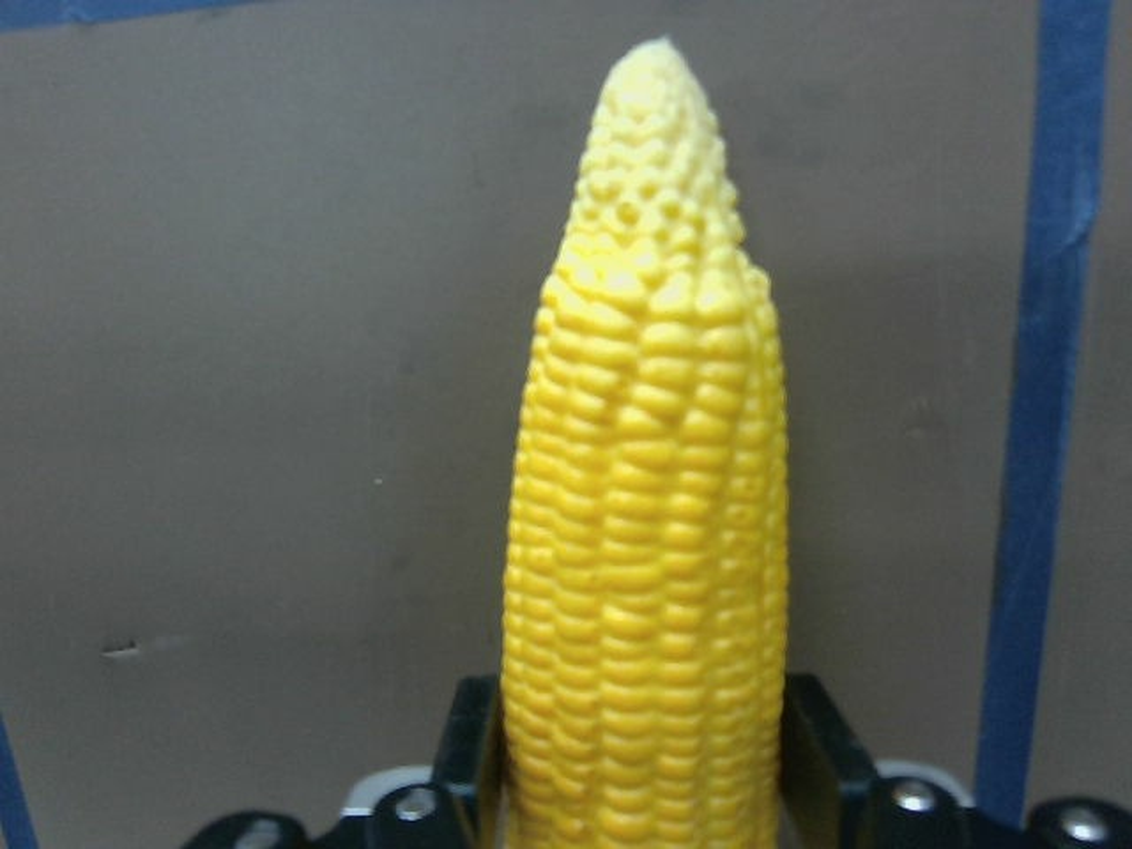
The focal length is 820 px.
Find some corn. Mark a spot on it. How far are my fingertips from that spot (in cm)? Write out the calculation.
Where the fingertips would meet: at (634, 721), depth ≈ 16.0 cm
Corn: at (646, 579), depth ≈ 11.3 cm
Forward = object depth - fingertip depth = 11.3 - 16.0 = -4.7 cm
Right of the fingertips ≈ -0.2 cm
Down from the fingertips ≈ -3.7 cm
Straight-line distance = √(forward² + right² + down²) = √((-4.7)² + (-0.2)² + (-3.7)²) = 6.0 cm
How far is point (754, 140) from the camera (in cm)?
13.8
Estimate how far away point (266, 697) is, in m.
0.188
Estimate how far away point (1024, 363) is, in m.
0.140
